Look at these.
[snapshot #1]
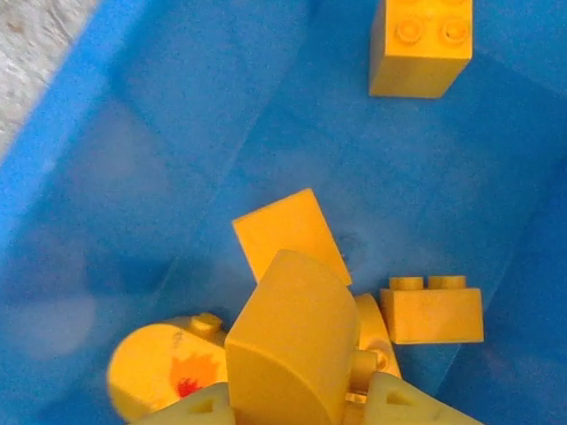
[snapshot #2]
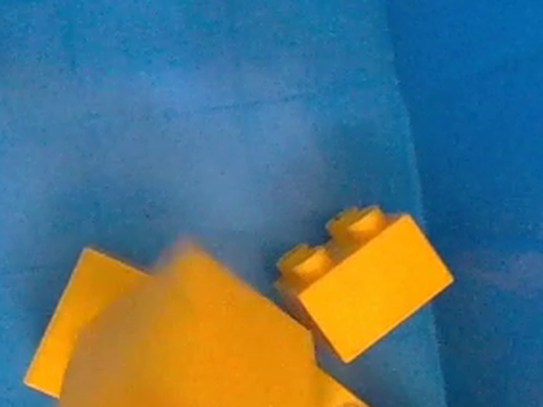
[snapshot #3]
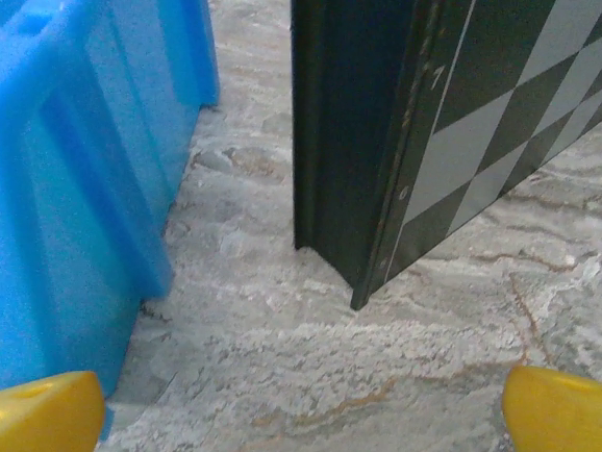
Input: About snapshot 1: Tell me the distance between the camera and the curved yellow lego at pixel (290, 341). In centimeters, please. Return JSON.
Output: {"result_cm": 7.1}
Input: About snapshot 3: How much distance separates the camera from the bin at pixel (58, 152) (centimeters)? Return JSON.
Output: {"result_cm": 9.8}
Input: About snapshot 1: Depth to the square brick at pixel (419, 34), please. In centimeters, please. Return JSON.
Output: {"result_cm": 16.5}
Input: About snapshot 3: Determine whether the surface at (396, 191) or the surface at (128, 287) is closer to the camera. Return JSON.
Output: {"result": "surface at (396, 191)"}
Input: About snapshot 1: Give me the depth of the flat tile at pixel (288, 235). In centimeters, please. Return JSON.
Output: {"result_cm": 16.5}
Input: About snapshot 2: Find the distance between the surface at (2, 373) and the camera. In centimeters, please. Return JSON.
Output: {"result_cm": 18.4}
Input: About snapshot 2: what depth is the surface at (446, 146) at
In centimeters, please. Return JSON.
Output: {"result_cm": 18.7}
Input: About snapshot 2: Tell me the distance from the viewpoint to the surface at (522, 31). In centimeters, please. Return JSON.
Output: {"result_cm": 14.8}
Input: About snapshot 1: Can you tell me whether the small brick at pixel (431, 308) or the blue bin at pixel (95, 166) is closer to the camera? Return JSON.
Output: {"result": "blue bin"}
